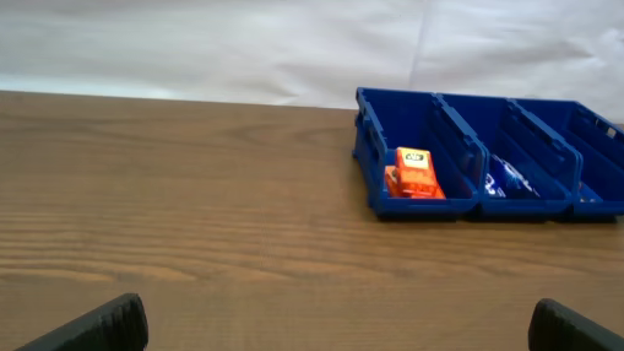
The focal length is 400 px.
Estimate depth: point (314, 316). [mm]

295 mm

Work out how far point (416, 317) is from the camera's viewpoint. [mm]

299 mm

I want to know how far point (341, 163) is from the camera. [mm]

486 mm

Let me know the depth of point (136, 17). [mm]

541 mm

